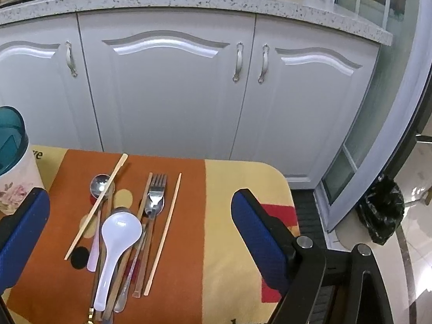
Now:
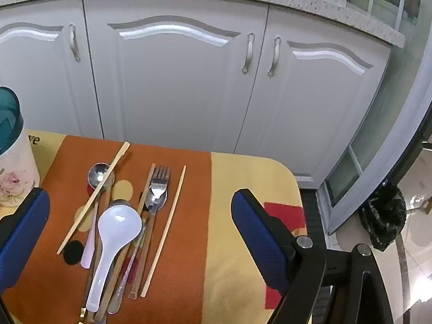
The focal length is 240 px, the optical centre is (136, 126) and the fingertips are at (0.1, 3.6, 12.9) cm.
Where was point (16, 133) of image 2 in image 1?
[22, 150]
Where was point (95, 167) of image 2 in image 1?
[96, 178]
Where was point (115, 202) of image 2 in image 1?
[116, 210]
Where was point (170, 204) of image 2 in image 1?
[168, 209]
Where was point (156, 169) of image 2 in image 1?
[153, 178]
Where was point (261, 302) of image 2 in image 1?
[258, 295]
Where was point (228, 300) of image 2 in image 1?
[227, 294]
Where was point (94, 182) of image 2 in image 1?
[96, 192]
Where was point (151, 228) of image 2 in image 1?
[151, 232]
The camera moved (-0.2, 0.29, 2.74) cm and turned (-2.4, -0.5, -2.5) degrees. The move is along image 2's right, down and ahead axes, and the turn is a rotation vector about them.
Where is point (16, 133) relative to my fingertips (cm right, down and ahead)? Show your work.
Same point in image 1: (22, 150)
Lens distortion: too large to triangulate
Depth ~ 27.3 cm
Right of the camera ~ -14.9 cm
Down from the camera ~ 1.0 cm
From the fingertips = (right, down, depth) - fingertips = (-14.9, 1.0, 27.3) - (0.1, 3.6, 12.9) = (-15.0, -2.6, 14.4) cm
Would closing now pinch that exact spot? no
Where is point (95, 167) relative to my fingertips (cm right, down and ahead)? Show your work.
Same point in image 1: (96, 178)
Lens distortion: small
With the camera's turn undone = (96, 178) rotated by (2.4, 0.5, 2.5) degrees = (96, 166)
Disparity in x = 96 - 95 = 1 px, too small to triangulate
Depth ~ 35.6 cm
Right of the camera = (x - centre x) * depth / focal length = (95 - 136) * 35.6 / 240 = -6.1 cm
Down from the camera = (y - centre y) * depth / focal length = (167 - 126) * 35.6 / 240 = 6.1 cm
From the fingertips = (right, down, depth) - fingertips = (-6.1, 6.1, 35.6) - (0.1, 3.6, 12.9) = (-6.2, 2.5, 22.7) cm
Would closing now pinch that exact spot? no
